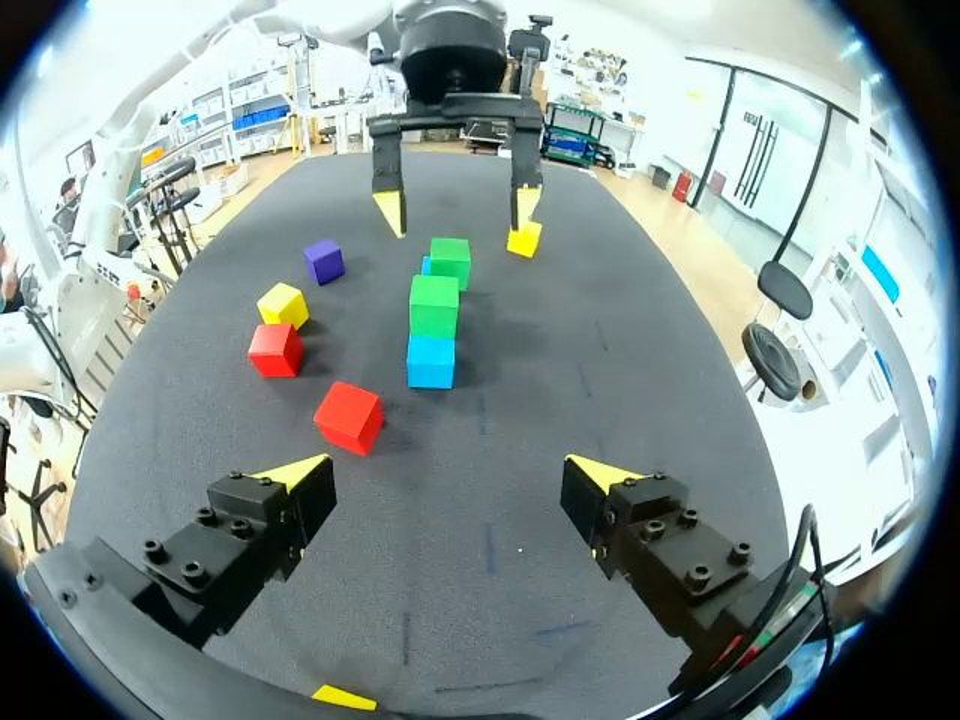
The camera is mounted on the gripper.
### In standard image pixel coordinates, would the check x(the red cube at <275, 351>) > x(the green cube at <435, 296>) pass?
no

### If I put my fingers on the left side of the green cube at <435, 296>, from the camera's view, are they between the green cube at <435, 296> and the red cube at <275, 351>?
yes

